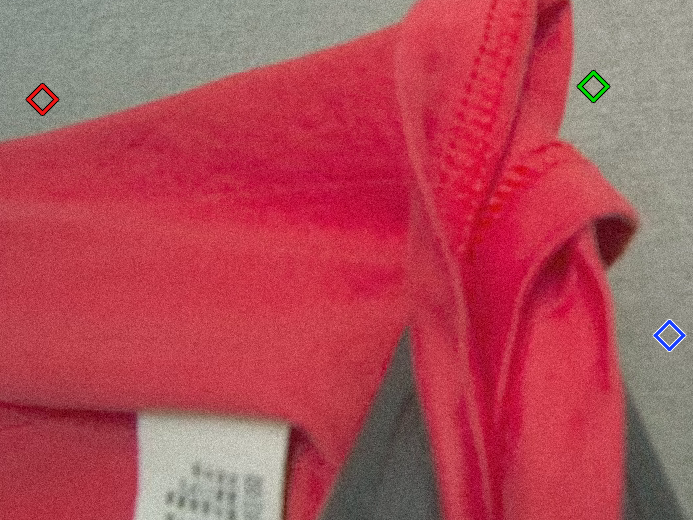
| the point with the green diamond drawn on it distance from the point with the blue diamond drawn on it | 75 mm. |
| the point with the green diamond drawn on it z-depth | 161 mm. |
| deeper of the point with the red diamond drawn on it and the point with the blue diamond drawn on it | The point with the red diamond drawn on it. |
